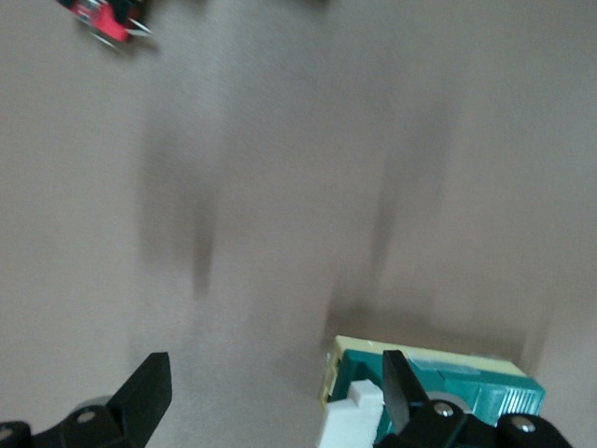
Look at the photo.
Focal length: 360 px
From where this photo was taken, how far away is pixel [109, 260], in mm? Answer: about 179 mm
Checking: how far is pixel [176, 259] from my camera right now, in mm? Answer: about 184 mm
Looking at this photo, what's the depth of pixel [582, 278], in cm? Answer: about 22.5 cm
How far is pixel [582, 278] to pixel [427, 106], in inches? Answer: about 5.9 in
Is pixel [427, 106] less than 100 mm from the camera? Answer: no
